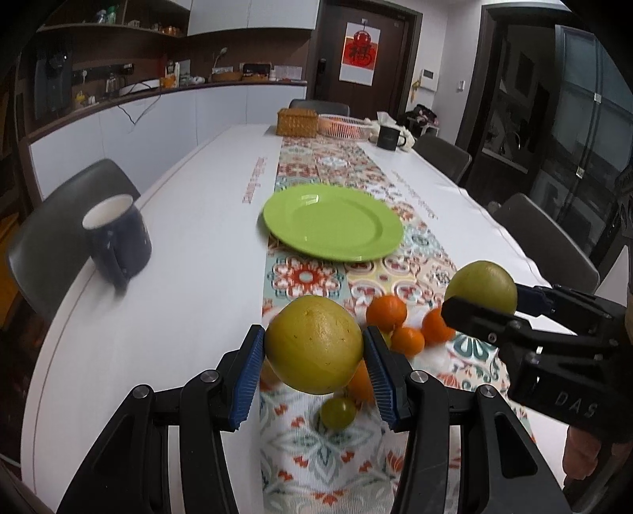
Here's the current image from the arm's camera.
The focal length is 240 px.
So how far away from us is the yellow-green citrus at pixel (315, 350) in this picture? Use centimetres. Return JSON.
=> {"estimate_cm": 9.7}
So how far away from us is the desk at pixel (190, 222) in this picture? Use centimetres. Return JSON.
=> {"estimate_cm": 35.2}
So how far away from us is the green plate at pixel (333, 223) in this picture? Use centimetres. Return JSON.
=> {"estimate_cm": 37.6}
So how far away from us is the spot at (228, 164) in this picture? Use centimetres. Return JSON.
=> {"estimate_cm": 55.5}
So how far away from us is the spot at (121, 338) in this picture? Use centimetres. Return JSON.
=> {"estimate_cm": 19.0}
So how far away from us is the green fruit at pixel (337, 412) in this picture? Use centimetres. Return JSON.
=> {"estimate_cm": 15.7}
